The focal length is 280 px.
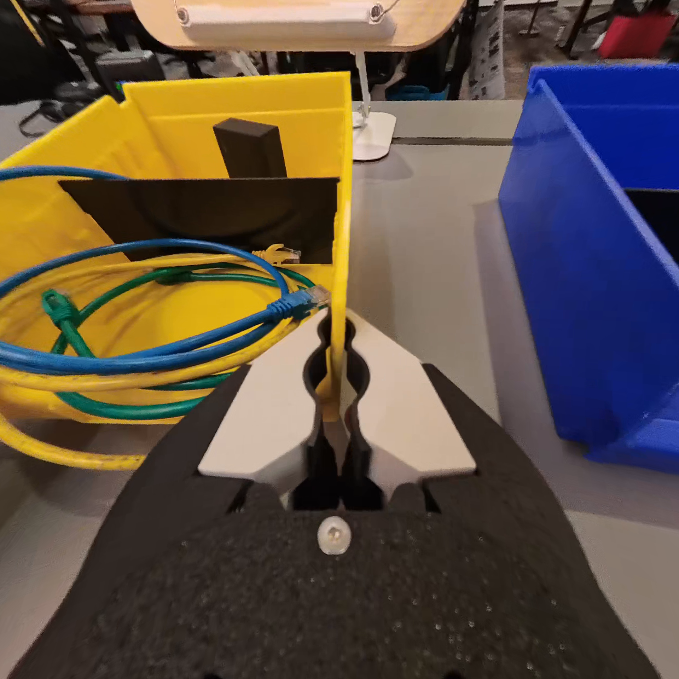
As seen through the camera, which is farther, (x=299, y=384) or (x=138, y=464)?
(x=138, y=464)

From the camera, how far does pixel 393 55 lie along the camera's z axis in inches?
51.99

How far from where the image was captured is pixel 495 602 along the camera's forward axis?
0.138 feet

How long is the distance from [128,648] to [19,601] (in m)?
0.17

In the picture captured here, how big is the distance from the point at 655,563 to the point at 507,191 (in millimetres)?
286

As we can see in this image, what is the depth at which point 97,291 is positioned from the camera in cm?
21.9

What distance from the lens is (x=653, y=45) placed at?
2.64 metres

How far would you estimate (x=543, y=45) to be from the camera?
313.6cm

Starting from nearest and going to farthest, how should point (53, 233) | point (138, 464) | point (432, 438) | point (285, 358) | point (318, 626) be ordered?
point (318, 626) < point (432, 438) < point (285, 358) < point (138, 464) < point (53, 233)

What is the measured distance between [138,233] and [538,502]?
29.5 centimetres

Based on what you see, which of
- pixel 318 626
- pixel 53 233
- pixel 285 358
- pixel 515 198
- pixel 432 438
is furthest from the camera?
pixel 515 198

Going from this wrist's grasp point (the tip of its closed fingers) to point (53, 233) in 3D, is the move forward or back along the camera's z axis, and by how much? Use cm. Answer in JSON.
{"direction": "forward", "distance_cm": 4.4}

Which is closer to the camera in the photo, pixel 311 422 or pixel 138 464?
pixel 311 422

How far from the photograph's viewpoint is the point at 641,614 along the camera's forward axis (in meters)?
0.12

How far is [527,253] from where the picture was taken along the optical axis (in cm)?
21.9

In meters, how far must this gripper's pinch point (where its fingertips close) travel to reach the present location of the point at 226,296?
0.13

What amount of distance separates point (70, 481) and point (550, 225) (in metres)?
0.33

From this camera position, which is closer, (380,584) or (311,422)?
(380,584)

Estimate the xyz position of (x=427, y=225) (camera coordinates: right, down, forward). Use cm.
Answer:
(8.9, -11.6, 29.0)

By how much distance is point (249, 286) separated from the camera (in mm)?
240

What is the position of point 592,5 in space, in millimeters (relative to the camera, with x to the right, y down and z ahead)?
(2941, -3876, 3306)

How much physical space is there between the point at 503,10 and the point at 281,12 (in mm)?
2107

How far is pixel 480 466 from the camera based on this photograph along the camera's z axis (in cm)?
6.5

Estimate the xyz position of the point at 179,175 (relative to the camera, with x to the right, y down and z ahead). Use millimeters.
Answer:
(-179, -183, 318)

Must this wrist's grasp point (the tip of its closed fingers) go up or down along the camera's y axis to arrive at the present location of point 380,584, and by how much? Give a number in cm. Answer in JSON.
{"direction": "down", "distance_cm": 5.3}

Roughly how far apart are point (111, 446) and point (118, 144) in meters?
0.25

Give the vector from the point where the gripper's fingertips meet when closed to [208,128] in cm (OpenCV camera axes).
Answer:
(-12.9, -19.5, 13.1)
